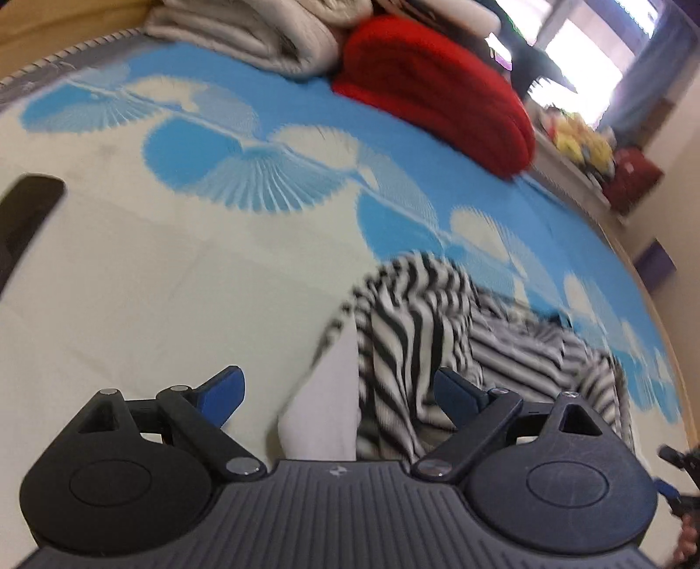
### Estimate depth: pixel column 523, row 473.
The depth is 5.3cm.

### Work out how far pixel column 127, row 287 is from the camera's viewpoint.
Depth: 21.3cm.

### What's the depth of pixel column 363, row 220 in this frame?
Its depth is about 38.7cm.

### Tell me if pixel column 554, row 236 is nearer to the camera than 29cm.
No

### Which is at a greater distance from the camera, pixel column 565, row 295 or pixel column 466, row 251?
Pixel column 565, row 295 sits farther back.

